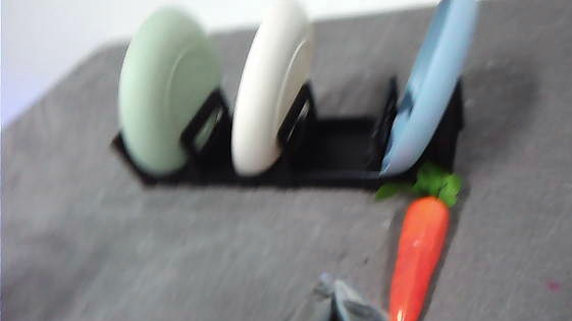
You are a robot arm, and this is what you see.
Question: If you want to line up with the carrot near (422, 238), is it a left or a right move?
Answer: Right

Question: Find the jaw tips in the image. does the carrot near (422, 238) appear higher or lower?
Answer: Higher

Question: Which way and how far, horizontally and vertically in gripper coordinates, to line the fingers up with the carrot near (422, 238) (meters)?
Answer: Right 0.077 m, down 0.100 m

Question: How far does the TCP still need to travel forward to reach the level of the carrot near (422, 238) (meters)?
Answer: 0.242 m

